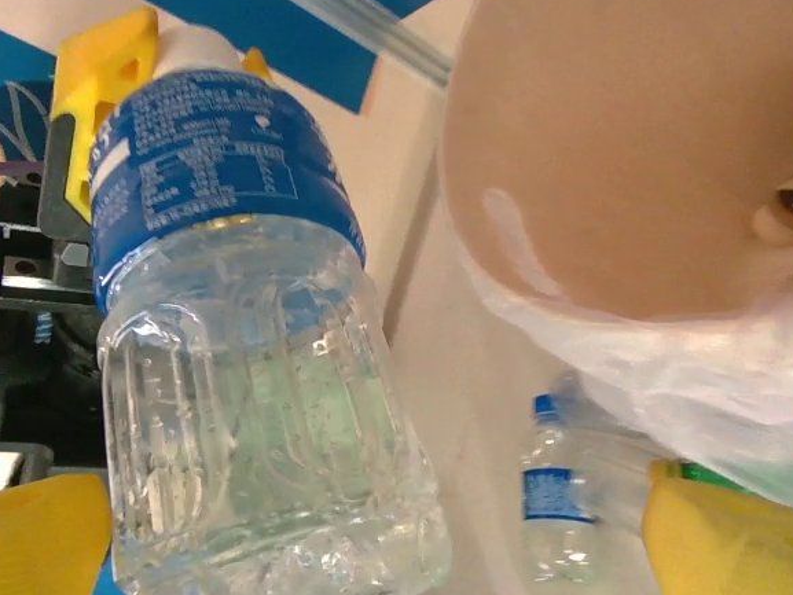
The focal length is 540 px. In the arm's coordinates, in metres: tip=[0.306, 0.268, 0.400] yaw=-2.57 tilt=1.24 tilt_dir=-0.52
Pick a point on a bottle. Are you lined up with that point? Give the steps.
Bottle: pixel (249, 364)
Where the gripper would land, going straight down: (377, 502)
Error right in the image ≈ -0.001 m
Error up in the image ≈ 0.019 m
Image right, in the arm's axes = (cos(yaw), sin(yaw)) = (cos(-2.57), sin(-2.57)) = (-0.841, -0.541)
Image up, in the arm's axes = (-sin(yaw), cos(yaw)) = (0.541, -0.841)
Move = error right × image right + error up × image up = -0.001 × (-0.841, -0.541) + 0.019 × (0.541, -0.841) = (0.011, -0.015) m
New position = tip + move = (0.306, 0.268) + (0.011, -0.015) = (0.317, 0.253) m
Length of the move = √(0.011² + (-0.015)²) = 0.019 m
Lined up (within 0.02 m)? 0.019 < 0.02, so yes
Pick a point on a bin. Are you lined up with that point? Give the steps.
Bin: pixel (620, 144)
Where the gripper would land, going straight down: (377, 502)
Error right in the image ≈ -0.026 m (measured in the arm's xy plane; from this camera angle, the point appears right of the landing spot)
Error up in the image ≈ 0.248 m
Image right, in the arm's axes = (cos(yaw), sin(yaw)) = (cos(-2.57), sin(-2.57)) = (-0.841, -0.541)
Image up, in the arm's axes = (-sin(yaw), cos(yaw)) = (0.541, -0.841)
Move = error right × image right + error up × image up = -0.026 × (-0.841, -0.541) + 0.248 × (0.541, -0.841) = (0.156, -0.195) m
New position = tip + move = (0.306, 0.268) + (0.156, -0.195) = (0.462, 0.073) m
Length of the move = √(0.156² + (-0.195)²) = 0.250 m
Lined up (within 0.02 m)? 0.250 ≥ 0.02, so no
